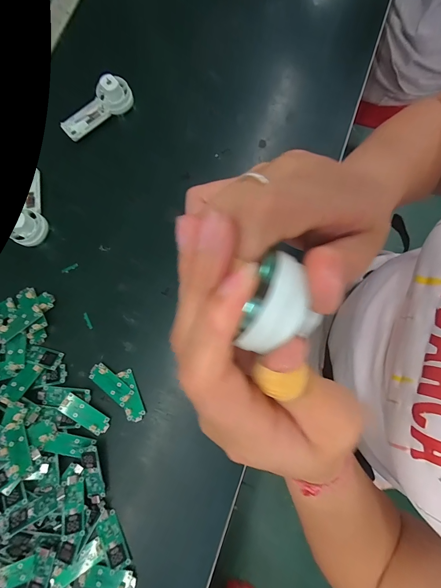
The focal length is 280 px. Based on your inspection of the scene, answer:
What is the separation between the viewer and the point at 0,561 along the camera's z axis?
25.4 centimetres

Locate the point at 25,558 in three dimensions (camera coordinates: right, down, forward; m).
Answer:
(-0.179, 0.243, 0.260)

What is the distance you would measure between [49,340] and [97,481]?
0.487ft

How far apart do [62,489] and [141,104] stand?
44.0cm

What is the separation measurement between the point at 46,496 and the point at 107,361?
0.417ft

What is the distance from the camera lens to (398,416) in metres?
0.177

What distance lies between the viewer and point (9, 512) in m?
0.250

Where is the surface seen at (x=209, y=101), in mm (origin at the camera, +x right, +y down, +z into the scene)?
(-14, -238, 350)

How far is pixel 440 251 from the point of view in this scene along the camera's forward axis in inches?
7.23

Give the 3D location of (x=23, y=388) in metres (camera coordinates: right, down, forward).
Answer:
(-0.196, 0.094, 0.282)

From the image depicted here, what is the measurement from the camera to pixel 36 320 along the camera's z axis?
0.295m

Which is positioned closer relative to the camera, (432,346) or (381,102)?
(432,346)

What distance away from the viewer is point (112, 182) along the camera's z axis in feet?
1.144

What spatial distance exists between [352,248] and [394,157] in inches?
6.25

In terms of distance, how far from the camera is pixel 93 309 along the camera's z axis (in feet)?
1.013

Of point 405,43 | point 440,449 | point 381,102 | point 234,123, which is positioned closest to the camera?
point 440,449

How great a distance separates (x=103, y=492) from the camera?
272 millimetres

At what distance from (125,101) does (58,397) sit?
13.44 inches

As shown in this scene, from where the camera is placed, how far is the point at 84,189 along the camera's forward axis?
342 mm

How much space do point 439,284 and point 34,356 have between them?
359 mm

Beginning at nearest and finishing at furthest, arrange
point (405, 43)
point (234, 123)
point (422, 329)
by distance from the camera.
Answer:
point (422, 329) → point (234, 123) → point (405, 43)

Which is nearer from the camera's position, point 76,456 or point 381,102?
point 76,456

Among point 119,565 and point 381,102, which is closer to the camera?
point 119,565
